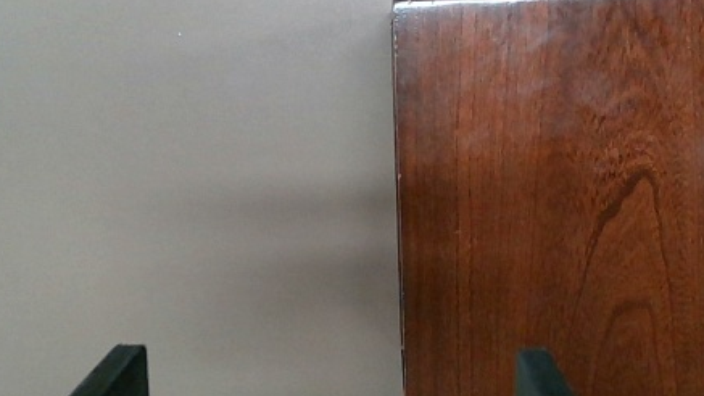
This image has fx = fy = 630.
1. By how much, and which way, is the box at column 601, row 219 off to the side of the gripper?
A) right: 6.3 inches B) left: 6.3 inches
A
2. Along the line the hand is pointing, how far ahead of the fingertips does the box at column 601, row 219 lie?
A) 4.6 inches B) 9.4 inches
B
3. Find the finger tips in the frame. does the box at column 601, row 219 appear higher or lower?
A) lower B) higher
B
